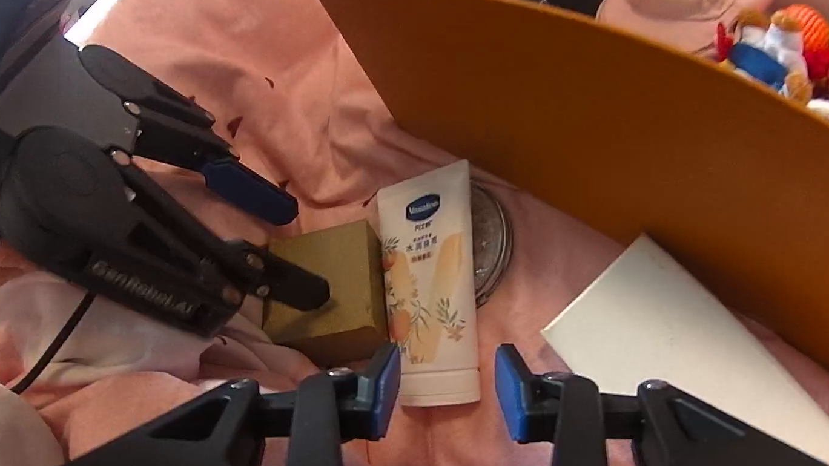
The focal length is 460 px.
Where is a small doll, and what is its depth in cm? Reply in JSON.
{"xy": [764, 50], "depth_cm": 15.9}
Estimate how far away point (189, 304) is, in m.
0.124
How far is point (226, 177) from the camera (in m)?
0.195
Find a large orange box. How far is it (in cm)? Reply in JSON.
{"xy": [639, 129], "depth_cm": 13.0}
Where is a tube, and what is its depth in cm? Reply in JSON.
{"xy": [431, 288], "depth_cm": 20.6}
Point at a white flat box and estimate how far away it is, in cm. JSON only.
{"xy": [685, 340], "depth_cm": 14.8}
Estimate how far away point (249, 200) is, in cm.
20.9
